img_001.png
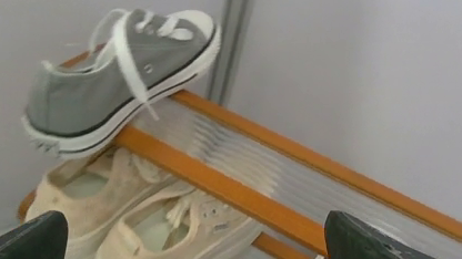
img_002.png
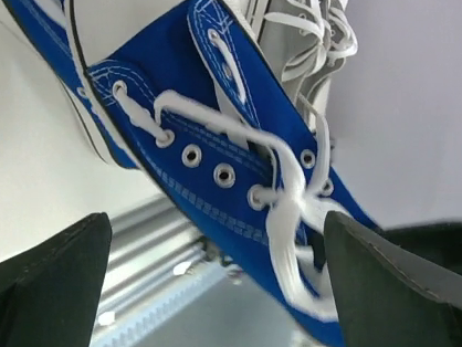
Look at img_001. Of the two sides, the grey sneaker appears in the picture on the left.
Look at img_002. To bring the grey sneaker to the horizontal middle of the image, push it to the left.
